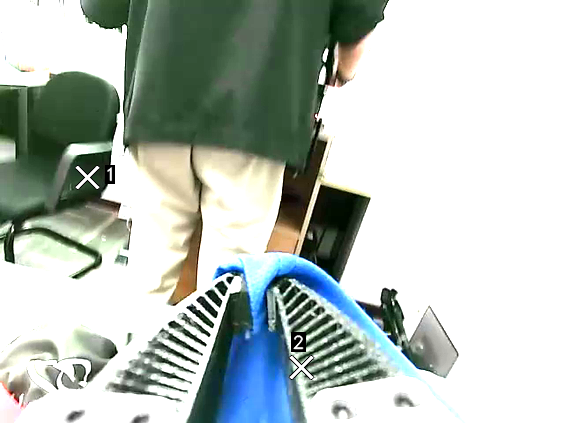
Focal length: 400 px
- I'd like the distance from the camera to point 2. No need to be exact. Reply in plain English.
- I'd estimate 9 cm.
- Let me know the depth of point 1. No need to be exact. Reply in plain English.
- That's 144 cm.
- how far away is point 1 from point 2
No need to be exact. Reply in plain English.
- They're about 152 cm apart.
